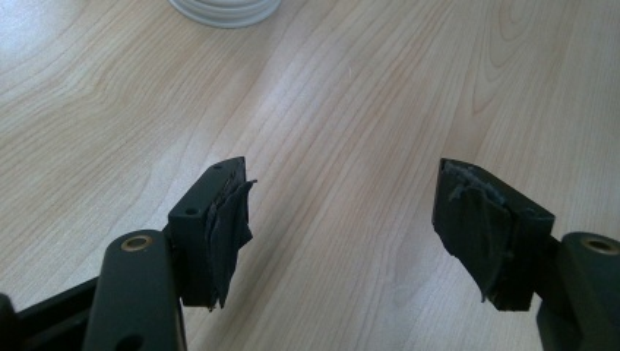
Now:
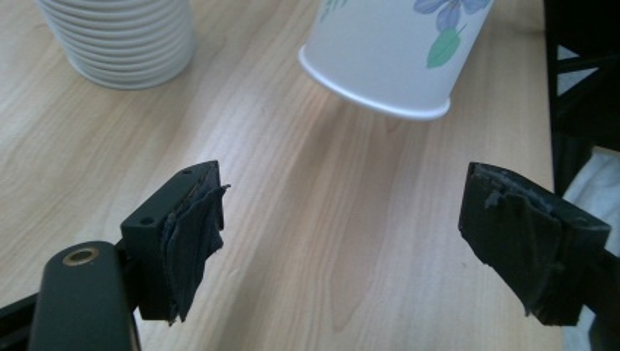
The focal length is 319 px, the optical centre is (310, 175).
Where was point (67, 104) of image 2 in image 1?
[156, 32]
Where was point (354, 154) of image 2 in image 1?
[436, 130]
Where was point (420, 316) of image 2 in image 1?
[484, 309]
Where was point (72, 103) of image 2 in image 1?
[161, 32]
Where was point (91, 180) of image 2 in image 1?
[173, 112]
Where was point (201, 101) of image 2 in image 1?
[285, 49]
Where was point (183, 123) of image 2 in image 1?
[266, 69]
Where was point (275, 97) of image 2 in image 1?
[361, 57]
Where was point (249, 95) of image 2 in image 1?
[334, 51]
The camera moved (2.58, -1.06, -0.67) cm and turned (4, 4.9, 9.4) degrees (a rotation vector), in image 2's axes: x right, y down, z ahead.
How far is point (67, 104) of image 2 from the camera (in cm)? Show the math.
In image 1: (156, 32)
Lens distortion: small
With the camera's turn undone = (156, 32) rotated by (-4, -4.9, -9.4) degrees = (105, 81)
Shift in x = 105 - 67 = 38 px
Pixels from centre = 105 - 310 = -205 px
Depth = (focal length * move right - pixels from centre * move ahead) / shift = (319 * 2.58 - (-205) * (-0.67)) / 38 = (823.02 - 137.35) / 38 = 685.67 / 38 = 18.0 cm
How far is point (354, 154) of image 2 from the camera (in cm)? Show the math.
In image 1: (436, 130)
Lens distortion: small
With the camera's turn undone = (436, 130) rotated by (-4, -4.9, -9.4) degrees = (398, 136)
Shift in x = 398 - 354 = 44 px
Pixels from centre = 398 - 310 = 88 px
Depth = (focal length * move right - pixels from centre * move ahead) / shift = (319 * 2.58 - 88 * (-0.67)) / 44 = (823.02 - (-58.96)) / 44 = 881.98 / 44 = 20.0 cm
